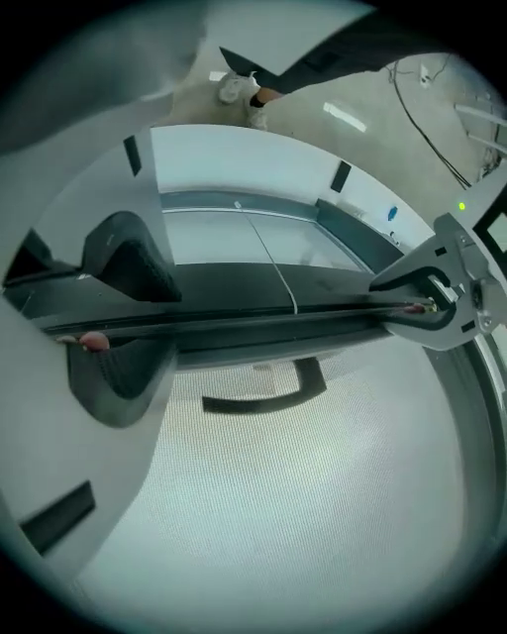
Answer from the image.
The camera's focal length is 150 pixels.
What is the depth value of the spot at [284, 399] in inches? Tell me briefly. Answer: Estimated at 6.0 inches.
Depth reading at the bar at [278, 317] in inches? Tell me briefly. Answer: 5.1 inches, roughly.
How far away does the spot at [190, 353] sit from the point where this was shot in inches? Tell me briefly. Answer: The depth is 4.3 inches.
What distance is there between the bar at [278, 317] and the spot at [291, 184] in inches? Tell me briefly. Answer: It's about 30.7 inches.
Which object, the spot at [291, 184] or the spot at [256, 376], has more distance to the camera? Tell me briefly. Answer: It's the spot at [291, 184].
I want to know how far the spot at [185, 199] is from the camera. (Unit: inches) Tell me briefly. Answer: About 20.7 inches from the camera.
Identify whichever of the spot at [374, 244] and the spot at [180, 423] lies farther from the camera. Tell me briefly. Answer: The more distant is the spot at [374, 244].
